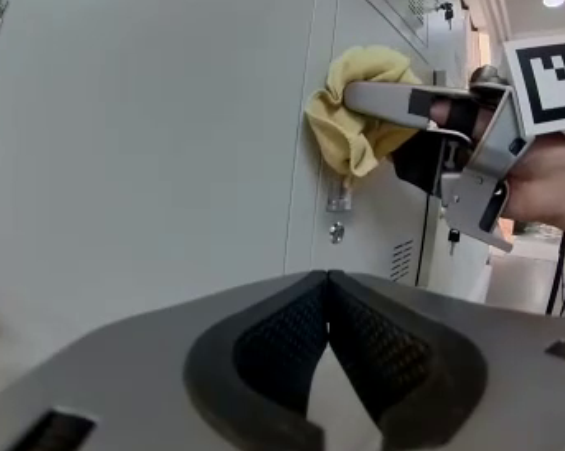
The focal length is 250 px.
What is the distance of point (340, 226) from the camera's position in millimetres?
257

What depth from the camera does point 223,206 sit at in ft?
0.563

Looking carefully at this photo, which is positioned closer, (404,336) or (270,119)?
(404,336)

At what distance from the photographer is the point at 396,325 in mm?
69

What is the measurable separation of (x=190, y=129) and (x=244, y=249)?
9.4 cm

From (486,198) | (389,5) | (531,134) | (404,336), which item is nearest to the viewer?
(404,336)

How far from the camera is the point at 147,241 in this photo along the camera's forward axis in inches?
5.75

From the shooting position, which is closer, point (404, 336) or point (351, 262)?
point (404, 336)

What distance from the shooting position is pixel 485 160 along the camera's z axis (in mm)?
128

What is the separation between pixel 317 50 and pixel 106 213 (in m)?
0.205

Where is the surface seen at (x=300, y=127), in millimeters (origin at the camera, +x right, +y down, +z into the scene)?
(14, -81, 195)

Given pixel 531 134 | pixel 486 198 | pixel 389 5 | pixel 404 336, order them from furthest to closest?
1. pixel 389 5
2. pixel 486 198
3. pixel 531 134
4. pixel 404 336

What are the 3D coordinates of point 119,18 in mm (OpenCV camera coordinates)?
(-96, -105, 96)

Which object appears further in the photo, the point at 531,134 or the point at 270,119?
the point at 270,119

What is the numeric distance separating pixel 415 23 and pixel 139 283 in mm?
496

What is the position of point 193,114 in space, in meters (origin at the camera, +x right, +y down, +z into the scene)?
(-0.057, -0.066, 0.141)

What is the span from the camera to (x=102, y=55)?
0.328ft

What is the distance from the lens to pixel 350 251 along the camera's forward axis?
27.9 centimetres

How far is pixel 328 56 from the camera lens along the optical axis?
7.59 inches

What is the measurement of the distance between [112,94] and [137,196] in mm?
58

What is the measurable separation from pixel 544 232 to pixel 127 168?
5159 mm

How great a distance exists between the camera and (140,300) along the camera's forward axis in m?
0.152

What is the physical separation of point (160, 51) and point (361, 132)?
16.3cm
